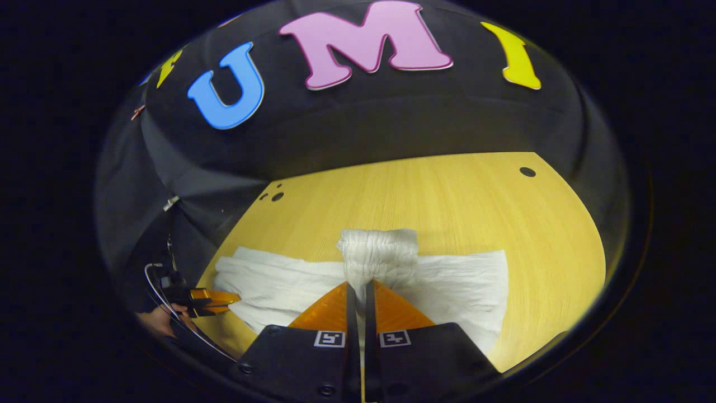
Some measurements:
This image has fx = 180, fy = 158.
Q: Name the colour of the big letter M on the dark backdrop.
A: Pink
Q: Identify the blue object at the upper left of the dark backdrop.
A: It is a cut-out letter U.
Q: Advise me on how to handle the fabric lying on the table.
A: Pinch it gently by an edge or fold and move it slowly so that it doesn't bunch up or snag.
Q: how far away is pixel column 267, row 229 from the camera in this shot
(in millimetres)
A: 541 millimetres
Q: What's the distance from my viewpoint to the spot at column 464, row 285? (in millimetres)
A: 211 millimetres
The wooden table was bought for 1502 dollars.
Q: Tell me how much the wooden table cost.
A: The wooden table cost 1502 dollars.
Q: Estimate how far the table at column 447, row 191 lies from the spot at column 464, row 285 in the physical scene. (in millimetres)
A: 278 millimetres
